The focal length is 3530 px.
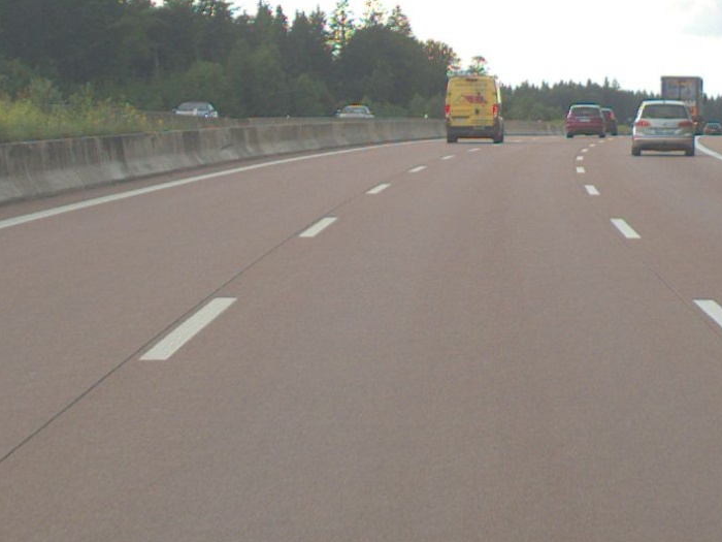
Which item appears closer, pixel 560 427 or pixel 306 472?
pixel 306 472

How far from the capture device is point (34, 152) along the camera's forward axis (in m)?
49.0

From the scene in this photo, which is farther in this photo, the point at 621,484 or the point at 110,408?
the point at 110,408

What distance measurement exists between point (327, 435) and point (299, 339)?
5.93 m

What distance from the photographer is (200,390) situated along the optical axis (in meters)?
17.8

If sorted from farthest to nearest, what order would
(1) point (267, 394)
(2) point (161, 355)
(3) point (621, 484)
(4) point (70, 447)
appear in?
(2) point (161, 355) > (1) point (267, 394) > (4) point (70, 447) > (3) point (621, 484)

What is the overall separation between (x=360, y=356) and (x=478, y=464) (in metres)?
5.71

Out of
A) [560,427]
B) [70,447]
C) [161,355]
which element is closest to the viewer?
[70,447]

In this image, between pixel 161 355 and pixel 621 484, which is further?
pixel 161 355

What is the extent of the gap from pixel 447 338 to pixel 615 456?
6.88 metres

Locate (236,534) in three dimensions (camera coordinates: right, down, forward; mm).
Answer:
(-429, 897, 12229)

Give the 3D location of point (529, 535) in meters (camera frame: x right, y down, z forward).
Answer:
(0.58, 0.90, 12.14)

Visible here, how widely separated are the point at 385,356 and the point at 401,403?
2.91 metres

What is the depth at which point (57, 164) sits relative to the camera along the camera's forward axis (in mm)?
50657

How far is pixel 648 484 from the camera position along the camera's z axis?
1378 cm

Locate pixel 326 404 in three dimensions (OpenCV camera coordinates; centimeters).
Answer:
(-17, 64, 1723)

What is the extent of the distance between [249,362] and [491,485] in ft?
19.5

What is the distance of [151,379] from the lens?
18.5 meters

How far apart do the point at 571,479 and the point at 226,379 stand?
16.0ft

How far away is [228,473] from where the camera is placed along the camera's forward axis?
14081 mm

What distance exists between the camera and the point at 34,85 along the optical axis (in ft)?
191

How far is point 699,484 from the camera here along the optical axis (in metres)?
13.8

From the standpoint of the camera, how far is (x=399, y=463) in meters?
14.5
